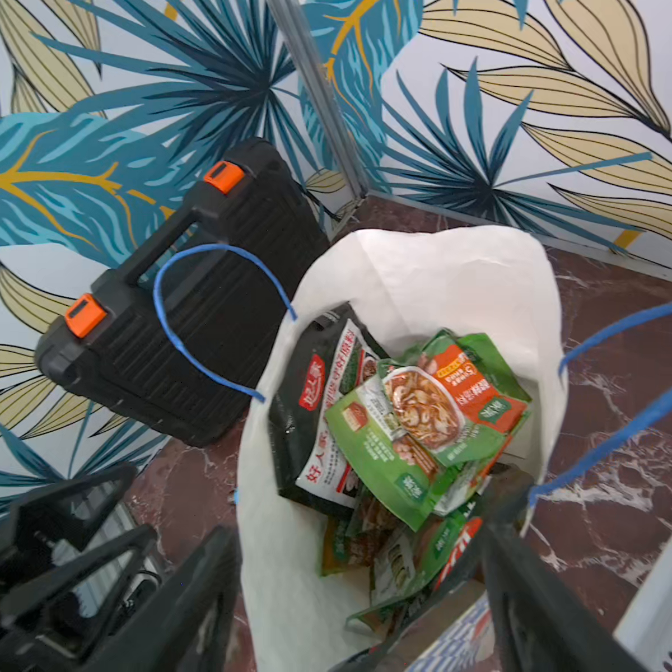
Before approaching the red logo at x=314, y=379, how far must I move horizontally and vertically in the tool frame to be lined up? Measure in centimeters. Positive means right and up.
[-4.2, -9.9]
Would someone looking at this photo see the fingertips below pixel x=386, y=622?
no
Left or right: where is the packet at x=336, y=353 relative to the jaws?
left
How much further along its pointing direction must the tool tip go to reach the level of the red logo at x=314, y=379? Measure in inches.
8.7
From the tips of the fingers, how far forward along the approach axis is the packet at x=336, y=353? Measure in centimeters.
25.3
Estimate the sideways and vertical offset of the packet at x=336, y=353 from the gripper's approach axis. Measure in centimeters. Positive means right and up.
[-2.4, -9.2]
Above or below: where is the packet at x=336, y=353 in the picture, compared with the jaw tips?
above
